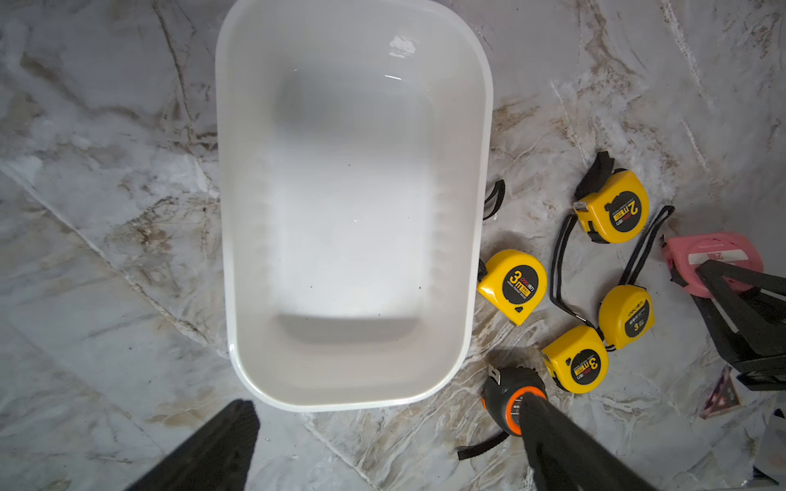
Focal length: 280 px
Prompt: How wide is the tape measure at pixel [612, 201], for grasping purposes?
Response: ~2.7in

